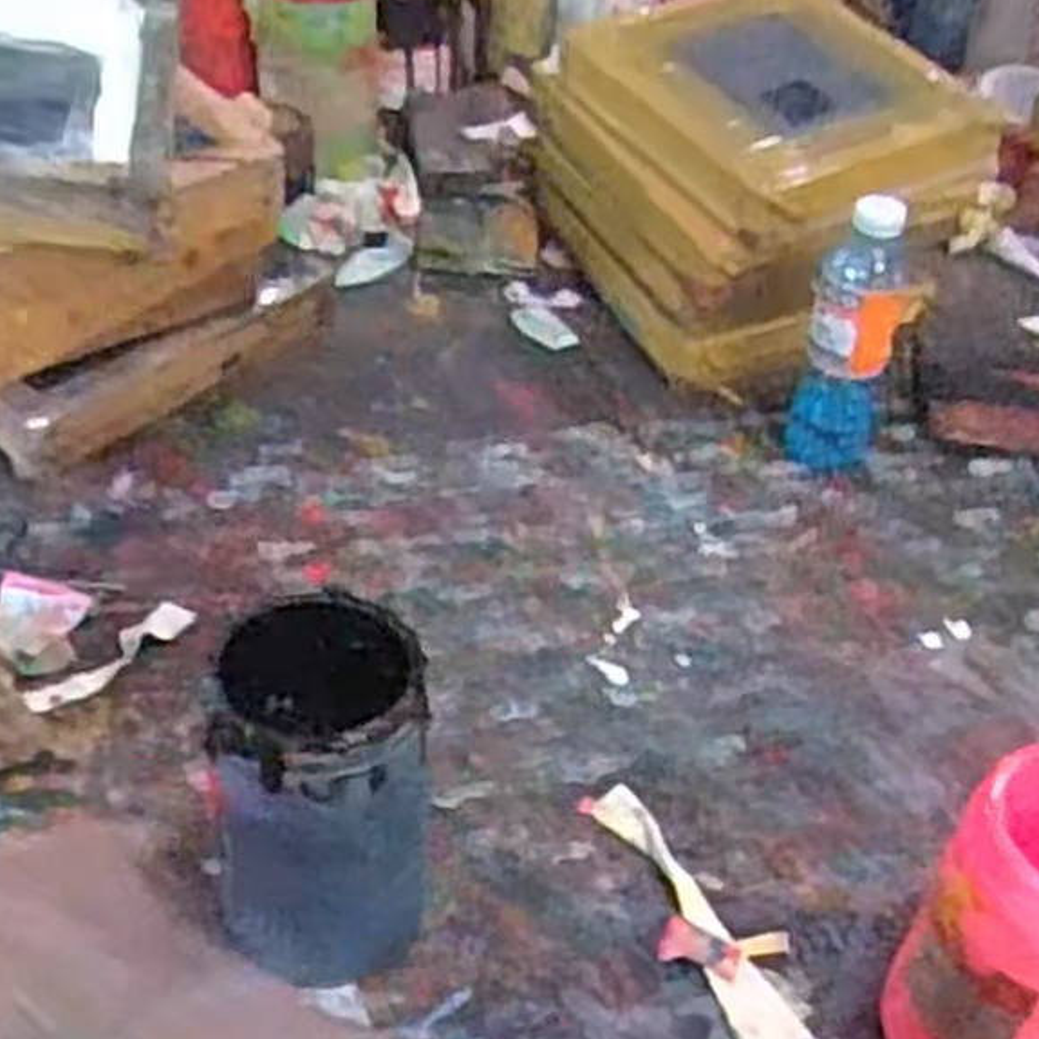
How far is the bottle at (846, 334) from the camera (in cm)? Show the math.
Endpoints: (881, 194), (823, 474)
True size ~ 19.0 cm
Size in the image = sqrt((881 - 823)**2 + (474 - 194)**2) = 286 px
Focal length ~ 1440 px
Depth = focal length * true size / size in the image = 1440 * 19.0 / 286 = 95.7 cm
